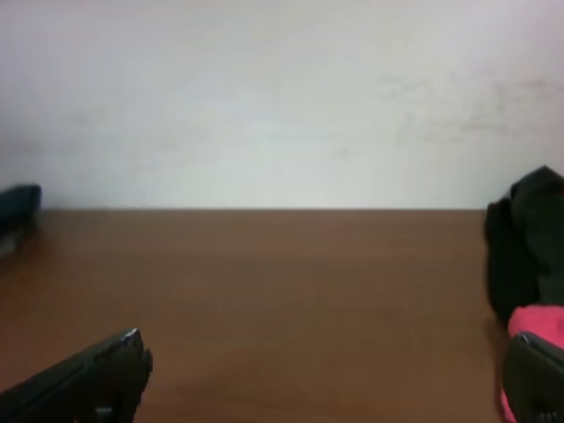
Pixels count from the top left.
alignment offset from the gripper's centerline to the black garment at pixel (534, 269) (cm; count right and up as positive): +23, -17
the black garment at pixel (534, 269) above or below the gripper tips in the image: above
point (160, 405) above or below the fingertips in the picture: below
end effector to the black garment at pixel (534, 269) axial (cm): 29
